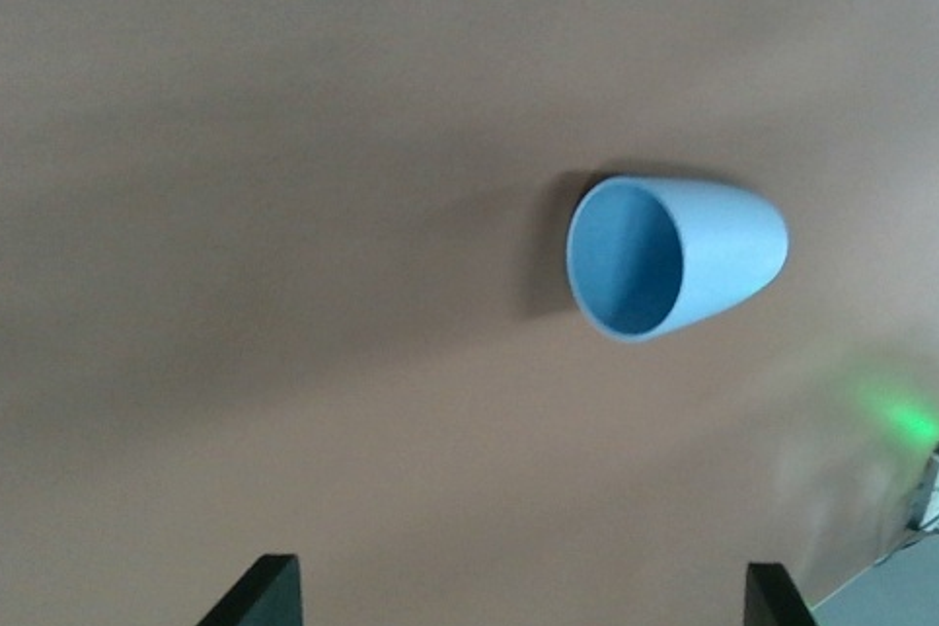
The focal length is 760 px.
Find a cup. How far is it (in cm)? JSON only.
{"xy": [663, 252], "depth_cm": 39.3}
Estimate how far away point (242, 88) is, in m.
0.26
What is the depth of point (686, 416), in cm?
52.7
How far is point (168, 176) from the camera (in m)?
0.26
